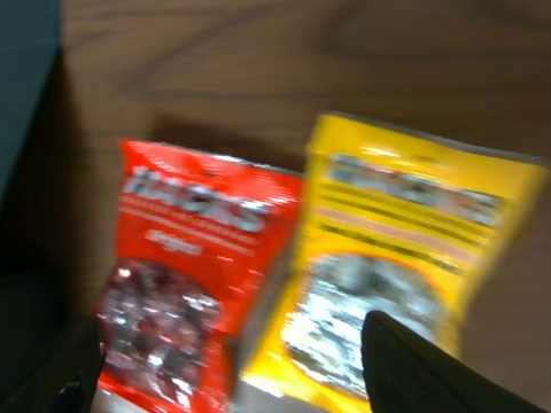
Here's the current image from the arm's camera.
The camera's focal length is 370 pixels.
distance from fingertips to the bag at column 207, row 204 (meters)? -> ~0.134 meters
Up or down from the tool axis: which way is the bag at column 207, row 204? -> down
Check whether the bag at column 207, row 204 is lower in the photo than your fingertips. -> no
